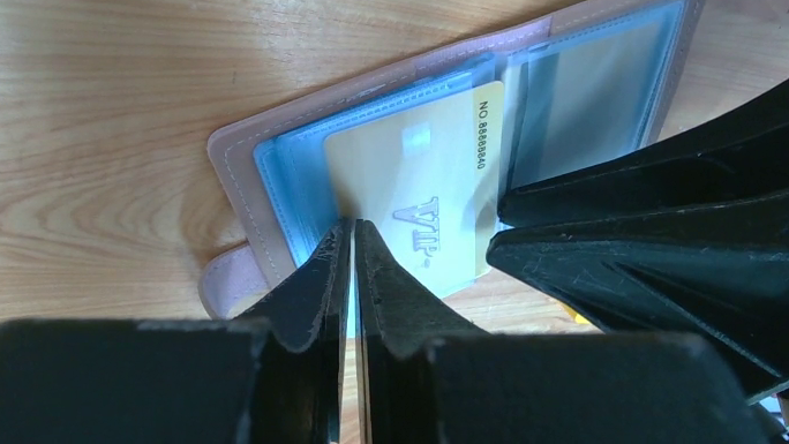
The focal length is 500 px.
Which one are the fingertips closer to: the tan card or the card holder seen at [586, 64]?
The tan card.
